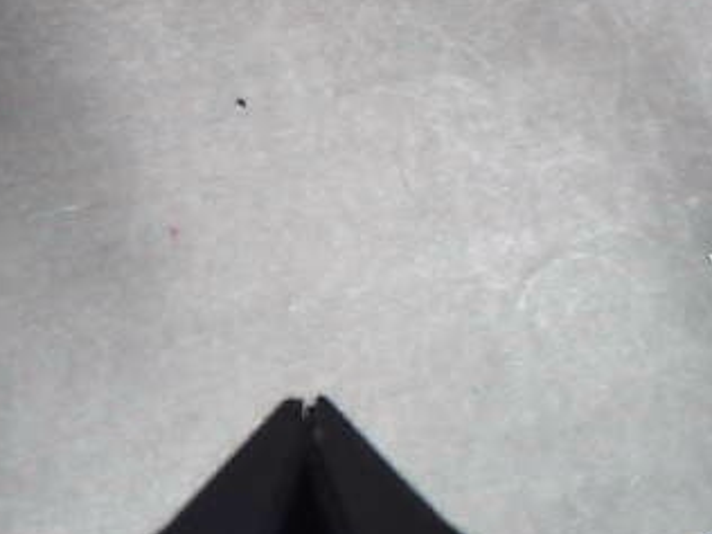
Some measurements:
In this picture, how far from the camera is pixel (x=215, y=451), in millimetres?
roughly 303 millimetres
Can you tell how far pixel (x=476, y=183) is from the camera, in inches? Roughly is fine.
roughly 14 inches
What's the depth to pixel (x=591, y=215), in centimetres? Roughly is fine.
roughly 37 centimetres
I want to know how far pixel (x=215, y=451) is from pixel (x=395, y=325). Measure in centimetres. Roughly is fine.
roughly 7 centimetres
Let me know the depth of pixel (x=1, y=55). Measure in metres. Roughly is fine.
roughly 0.30 metres
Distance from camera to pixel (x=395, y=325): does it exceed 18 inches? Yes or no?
no
